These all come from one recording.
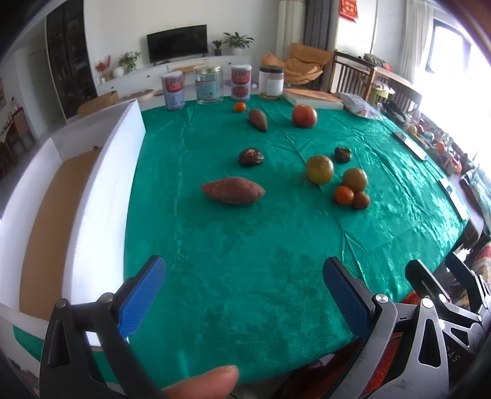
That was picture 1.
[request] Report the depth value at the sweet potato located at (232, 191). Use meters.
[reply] 0.262 metres
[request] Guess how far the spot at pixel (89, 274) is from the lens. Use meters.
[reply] 0.129 metres
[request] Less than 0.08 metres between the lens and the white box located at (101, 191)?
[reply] no
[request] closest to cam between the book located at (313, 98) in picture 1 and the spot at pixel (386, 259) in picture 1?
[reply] the spot at pixel (386, 259) in picture 1
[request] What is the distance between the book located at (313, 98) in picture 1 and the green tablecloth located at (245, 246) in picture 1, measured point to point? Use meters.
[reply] 0.568 metres
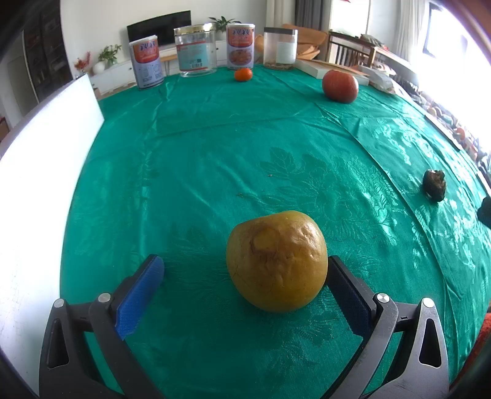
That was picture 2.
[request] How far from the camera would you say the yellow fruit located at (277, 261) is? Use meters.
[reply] 0.075 metres
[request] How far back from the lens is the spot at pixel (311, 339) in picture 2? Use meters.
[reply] 0.084 metres
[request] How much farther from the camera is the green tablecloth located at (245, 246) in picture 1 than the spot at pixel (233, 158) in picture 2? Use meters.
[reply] 0.072 metres
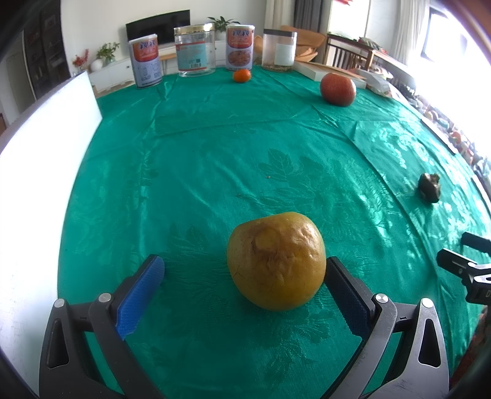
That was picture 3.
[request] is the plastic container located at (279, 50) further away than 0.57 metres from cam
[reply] no
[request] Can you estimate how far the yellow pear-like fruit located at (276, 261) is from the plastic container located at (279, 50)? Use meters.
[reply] 0.474 metres
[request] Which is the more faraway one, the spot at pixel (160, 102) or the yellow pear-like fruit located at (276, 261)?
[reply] the spot at pixel (160, 102)
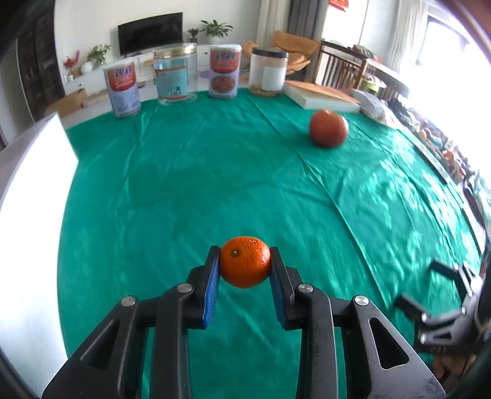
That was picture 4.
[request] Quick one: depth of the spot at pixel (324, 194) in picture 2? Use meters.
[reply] 0.145 metres
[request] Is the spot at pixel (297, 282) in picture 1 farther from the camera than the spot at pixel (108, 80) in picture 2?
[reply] no
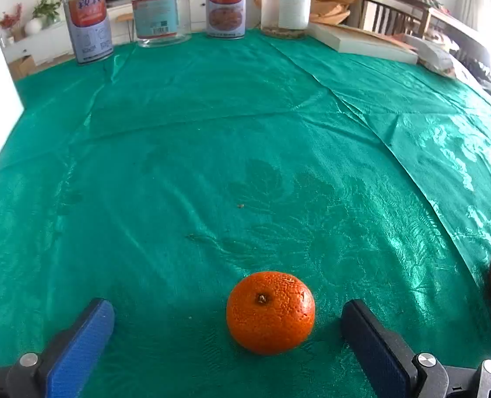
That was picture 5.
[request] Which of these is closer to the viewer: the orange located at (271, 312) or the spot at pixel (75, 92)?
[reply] the orange located at (271, 312)
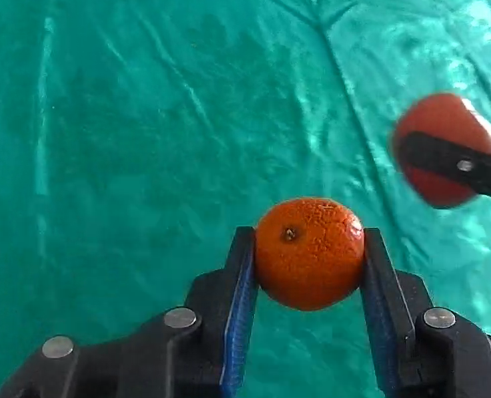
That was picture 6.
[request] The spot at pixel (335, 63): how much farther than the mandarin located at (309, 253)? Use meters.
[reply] 0.231 metres
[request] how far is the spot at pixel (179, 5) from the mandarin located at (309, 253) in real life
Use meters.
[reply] 0.257 metres
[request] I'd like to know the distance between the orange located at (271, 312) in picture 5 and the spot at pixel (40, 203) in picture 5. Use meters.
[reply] 0.159 metres
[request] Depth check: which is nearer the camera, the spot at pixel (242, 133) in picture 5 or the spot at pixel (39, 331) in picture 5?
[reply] the spot at pixel (39, 331) in picture 5
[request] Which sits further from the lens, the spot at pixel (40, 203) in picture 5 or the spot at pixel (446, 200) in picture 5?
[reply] the spot at pixel (446, 200) in picture 5
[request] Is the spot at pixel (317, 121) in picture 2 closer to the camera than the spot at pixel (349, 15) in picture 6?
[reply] yes
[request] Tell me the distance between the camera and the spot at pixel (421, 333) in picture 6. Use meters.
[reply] 0.076 metres
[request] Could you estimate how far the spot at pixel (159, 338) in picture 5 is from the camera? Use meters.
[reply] 0.098 metres
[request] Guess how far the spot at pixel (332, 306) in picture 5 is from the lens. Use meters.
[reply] 0.112 metres
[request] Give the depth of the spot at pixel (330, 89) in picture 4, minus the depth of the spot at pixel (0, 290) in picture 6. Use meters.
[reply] 0.262 metres
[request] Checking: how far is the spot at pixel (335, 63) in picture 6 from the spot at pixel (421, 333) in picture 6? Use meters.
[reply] 0.305 metres
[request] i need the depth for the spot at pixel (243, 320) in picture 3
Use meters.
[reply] 0.094 metres
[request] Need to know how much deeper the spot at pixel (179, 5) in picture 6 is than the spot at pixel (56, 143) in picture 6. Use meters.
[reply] 0.077 metres
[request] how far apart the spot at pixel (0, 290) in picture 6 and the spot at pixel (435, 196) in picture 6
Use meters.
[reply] 0.220 metres
